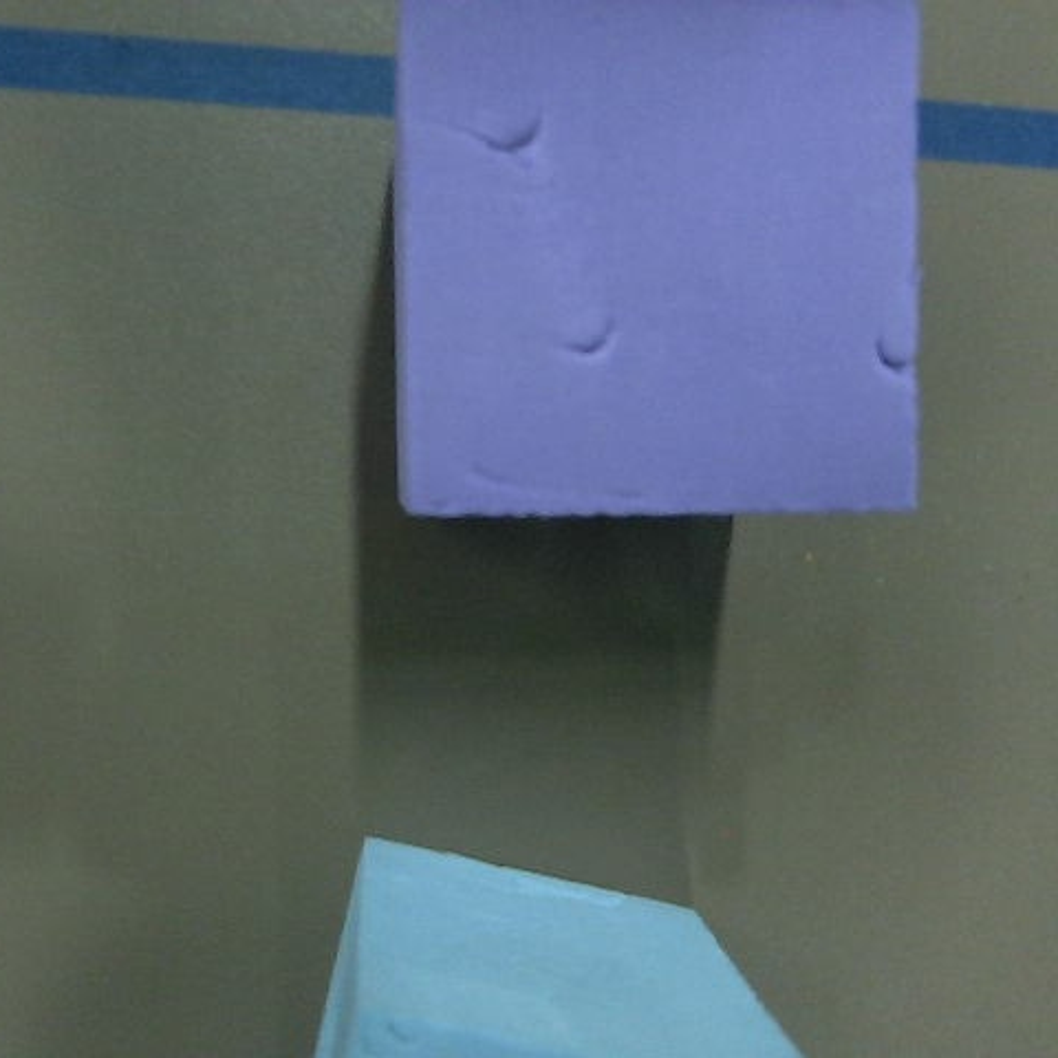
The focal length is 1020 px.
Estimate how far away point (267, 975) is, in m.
0.202
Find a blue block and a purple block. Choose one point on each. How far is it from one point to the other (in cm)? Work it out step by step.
Blue block: pixel (466, 959), depth ≈ 14.8 cm
Purple block: pixel (657, 270), depth ≈ 13.8 cm
Offset across the image ≈ 10.1 cm
Depth offset = 14.8 − 13.8 = 1.0 cm
Total distance = √(offset across the image² + depth offset²) = √(10.1² + 1.0²) = 10.1 cm
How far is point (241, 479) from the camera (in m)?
0.198
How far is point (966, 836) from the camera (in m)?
0.208
